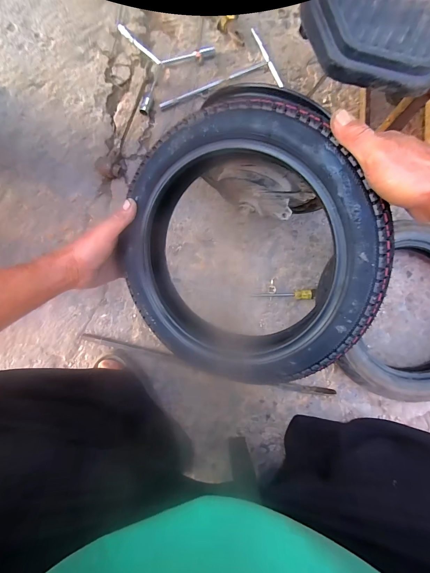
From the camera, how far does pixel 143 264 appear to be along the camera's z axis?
0.396 meters

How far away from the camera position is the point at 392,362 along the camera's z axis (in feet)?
1.938

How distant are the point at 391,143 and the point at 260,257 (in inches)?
15.05

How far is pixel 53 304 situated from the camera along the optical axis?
61.0 cm

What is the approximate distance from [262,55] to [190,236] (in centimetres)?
48.2

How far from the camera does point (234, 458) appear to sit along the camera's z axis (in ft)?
1.834

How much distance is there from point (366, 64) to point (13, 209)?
28.50 inches

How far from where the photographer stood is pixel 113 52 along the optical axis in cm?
65.7

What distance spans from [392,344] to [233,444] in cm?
40.7

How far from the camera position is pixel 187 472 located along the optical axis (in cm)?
56.4

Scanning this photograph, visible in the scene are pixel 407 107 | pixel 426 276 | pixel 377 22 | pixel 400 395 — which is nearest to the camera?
pixel 377 22

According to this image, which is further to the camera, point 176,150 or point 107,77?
point 107,77

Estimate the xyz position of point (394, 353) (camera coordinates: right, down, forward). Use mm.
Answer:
(393, 146, 590)

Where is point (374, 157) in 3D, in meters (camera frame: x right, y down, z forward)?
(0.140, -0.113, 0.236)

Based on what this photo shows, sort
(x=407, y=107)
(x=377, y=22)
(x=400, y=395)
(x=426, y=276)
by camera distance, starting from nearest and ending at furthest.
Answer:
(x=377, y=22), (x=407, y=107), (x=400, y=395), (x=426, y=276)

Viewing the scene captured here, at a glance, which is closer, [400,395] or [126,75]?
[400,395]

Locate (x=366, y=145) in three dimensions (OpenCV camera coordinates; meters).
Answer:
(0.135, -0.126, 0.239)

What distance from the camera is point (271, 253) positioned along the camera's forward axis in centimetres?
60.6

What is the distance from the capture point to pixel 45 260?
0.339m

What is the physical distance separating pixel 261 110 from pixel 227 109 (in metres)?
0.041

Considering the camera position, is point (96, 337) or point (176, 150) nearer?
point (176, 150)

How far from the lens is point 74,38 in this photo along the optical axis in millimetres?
661

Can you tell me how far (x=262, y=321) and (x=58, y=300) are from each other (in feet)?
1.522
